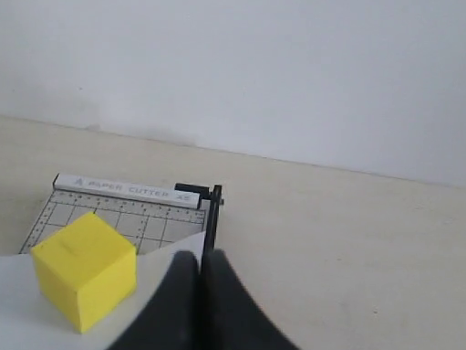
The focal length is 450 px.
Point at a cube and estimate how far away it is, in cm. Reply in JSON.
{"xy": [86, 263], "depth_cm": 36.6}
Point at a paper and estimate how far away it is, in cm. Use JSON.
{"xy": [15, 327], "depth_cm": 38.3}
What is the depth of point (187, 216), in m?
0.49
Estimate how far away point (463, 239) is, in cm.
54.5
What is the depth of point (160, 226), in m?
0.48
